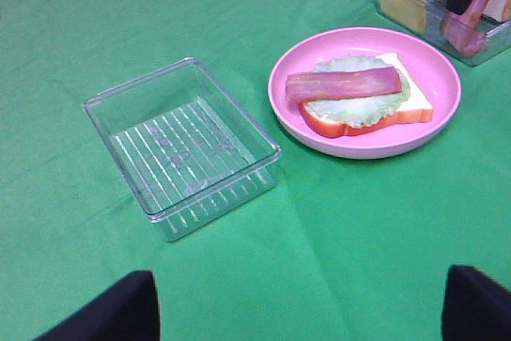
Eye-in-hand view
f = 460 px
lens-to-bacon at (x=305, y=86) distance:
506 mm
fingertip approach offset of the white bread slice at (x=416, y=109):
386 mm
the white bread slice at (x=416, y=109) lateral side vs the fingertips:
right
the bacon at (x=305, y=86) offset from gripper (L/R):
right: 14 mm
